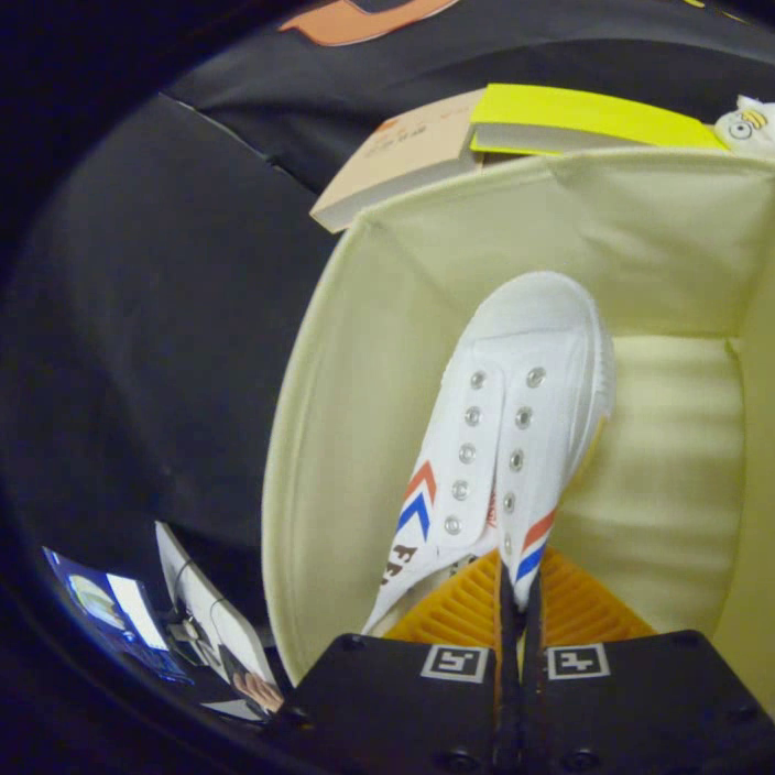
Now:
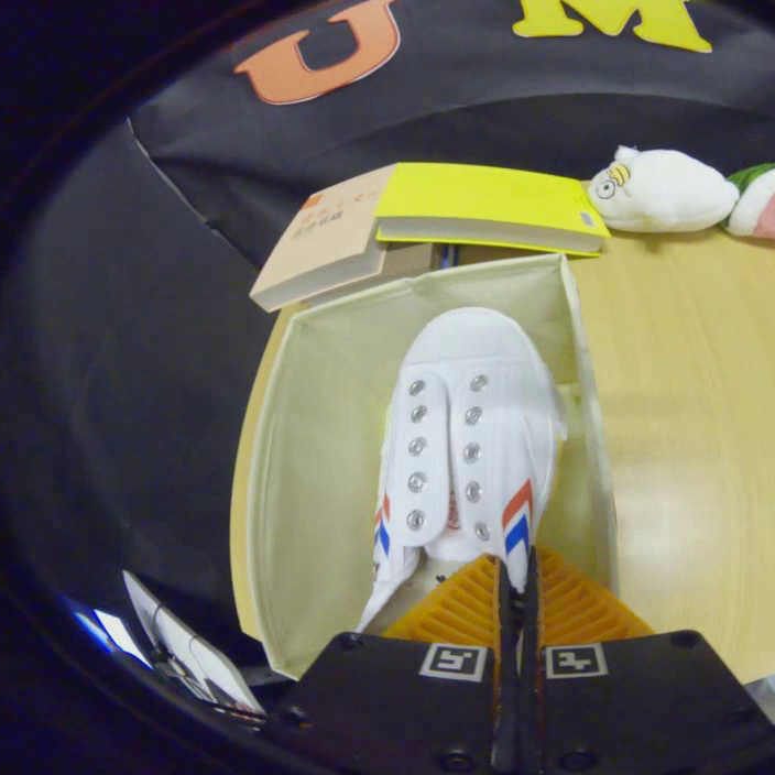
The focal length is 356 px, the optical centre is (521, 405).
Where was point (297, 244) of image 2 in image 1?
[370, 161]
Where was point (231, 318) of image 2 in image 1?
[290, 251]
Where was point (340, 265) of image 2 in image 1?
[426, 172]
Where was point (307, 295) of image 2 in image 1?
[382, 203]
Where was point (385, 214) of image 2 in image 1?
[483, 120]
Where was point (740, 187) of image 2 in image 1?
out of view
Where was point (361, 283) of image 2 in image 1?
[453, 197]
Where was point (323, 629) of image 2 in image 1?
hidden
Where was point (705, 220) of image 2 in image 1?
out of view
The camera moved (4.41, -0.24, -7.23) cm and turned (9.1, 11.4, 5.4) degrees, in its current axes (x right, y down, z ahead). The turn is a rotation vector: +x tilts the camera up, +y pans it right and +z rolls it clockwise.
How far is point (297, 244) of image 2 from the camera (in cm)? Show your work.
Match in image 1: (370, 161)
Lens distortion: too large to triangulate
Estimated depth: about 32.1 cm
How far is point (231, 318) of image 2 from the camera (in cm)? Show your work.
Match in image 1: (290, 251)
Lens distortion: too large to triangulate
Estimated depth: about 54.0 cm
